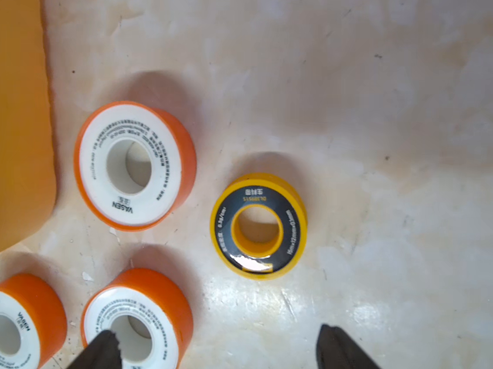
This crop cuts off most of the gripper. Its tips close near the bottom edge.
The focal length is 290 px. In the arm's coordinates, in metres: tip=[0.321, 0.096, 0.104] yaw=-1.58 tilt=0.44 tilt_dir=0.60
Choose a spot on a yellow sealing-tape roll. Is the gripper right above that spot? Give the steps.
Yellow sealing-tape roll: pixel (260, 259)
Going straight down, the gripper lands at: (257, 260)
Gap right in the image ~ 0.002 m
Gap up in the image ~ 0.000 m
Image right, in the arm's axes = (cos(yaw), sin(yaw)) = (cos(-1.58), sin(-1.58)) = (-0.009, -1.000)
Image up, in the arm's axes = (-sin(yaw), cos(yaw)) = (1.000, -0.009)
Move = gap right * image right + gap up * image up = 0.002 * (-0.009, -1.000) + 0.000 * (1.000, -0.009) = (0.000, -0.002) m
New position = tip + move = (0.321, 0.096) + (0.000, -0.002) = (0.321, 0.094) m
Distance to move = sqrt(0.000**2 + (-0.002)**2) = 0.002 m
Lined up (within 0.02 m)? 0.002 < 0.02, so yes
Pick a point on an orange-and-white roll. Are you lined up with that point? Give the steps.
Orange-and-white roll: pixel (141, 306)
Going straight down, the gripper lands at: (257, 260)
Gap right in the image ~ -0.073 m
Gap up in the image ~ -0.035 m
Image right, in the arm's axes = (cos(yaw), sin(yaw)) = (cos(-1.58), sin(-1.58)) = (-0.009, -1.000)
Image up, in the arm's axes = (-sin(yaw), cos(yaw)) = (1.000, -0.009)
Move = gap right * image right + gap up * image up = -0.073 * (-0.009, -1.000) + (-0.035) * (1.000, -0.009) = (-0.034, 0.073) m
New position = tip + move = (0.321, 0.096) + (-0.034, 0.073) = (0.287, 0.169) m
Distance to move = sqrt((-0.034)**2 + 0.073**2) = 0.081 m
Lined up (within 0.02 m)? 0.081 >= 0.02, so no
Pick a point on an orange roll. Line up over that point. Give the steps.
Orange roll: pixel (16, 317)
Going straight down, the gripper lands at: (257, 260)
Gap right in the image ~ -0.174 m
Gap up in the image ~ -0.057 m
Image right, in the arm's axes = (cos(yaw), sin(yaw)) = (cos(-1.58), sin(-1.58)) = (-0.009, -1.000)
Image up, in the arm's axes = (-sin(yaw), cos(yaw)) = (1.000, -0.009)
Move = gap right * image right + gap up * image up = -0.174 * (-0.009, -1.000) + (-0.057) * (1.000, -0.009) = (-0.055, 0.175) m
New position = tip + move = (0.321, 0.096) + (-0.055, 0.175) = (0.266, 0.271) m
Distance to move = sqrt((-0.055)**2 + 0.175**2) = 0.183 m
Already lined up (within 0.02 m)? 0.183 >= 0.02, so no
